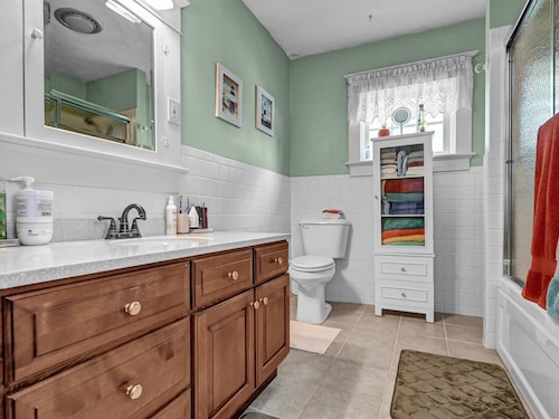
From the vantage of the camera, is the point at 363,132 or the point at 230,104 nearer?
the point at 230,104

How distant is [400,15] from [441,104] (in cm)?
83

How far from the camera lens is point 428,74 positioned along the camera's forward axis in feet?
9.56

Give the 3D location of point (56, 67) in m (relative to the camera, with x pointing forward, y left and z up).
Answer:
(1.20, 0.86, 0.54)

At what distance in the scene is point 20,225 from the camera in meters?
1.03

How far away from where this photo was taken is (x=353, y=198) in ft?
10.5

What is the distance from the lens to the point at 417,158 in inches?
109

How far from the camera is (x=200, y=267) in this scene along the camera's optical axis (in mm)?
1056

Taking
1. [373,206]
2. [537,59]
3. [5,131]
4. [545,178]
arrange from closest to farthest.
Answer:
[5,131] < [545,178] < [537,59] < [373,206]

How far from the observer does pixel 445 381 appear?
1693 mm

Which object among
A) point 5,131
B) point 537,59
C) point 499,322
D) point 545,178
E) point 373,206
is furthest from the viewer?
point 373,206

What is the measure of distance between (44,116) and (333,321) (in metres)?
2.37

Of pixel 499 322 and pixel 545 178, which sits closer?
pixel 545 178

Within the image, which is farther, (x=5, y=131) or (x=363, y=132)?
(x=363, y=132)

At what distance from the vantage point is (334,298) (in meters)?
3.26

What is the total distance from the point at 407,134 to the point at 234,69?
1.52 metres

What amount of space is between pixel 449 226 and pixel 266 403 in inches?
88.1

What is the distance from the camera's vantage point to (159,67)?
167cm

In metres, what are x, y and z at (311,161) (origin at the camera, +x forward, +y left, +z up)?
(3.41, -0.34, 0.51)

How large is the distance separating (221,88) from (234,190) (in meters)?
0.72

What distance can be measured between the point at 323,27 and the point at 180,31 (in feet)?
5.11

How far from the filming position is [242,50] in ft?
8.29

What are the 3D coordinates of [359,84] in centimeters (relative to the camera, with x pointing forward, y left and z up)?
(316, -78, 123)
